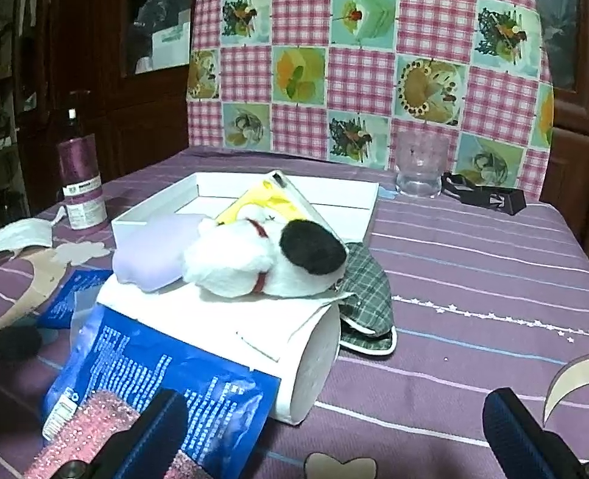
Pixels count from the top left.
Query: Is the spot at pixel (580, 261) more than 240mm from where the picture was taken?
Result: Yes.
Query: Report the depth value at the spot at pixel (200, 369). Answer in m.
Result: Roughly 0.170m.
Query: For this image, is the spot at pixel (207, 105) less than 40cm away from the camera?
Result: No.
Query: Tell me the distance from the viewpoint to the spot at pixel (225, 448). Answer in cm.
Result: Close to 14.4cm.
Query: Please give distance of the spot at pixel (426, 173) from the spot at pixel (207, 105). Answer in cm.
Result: Around 52.4cm.
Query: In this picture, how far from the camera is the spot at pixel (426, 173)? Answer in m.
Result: Looks like 0.532m.
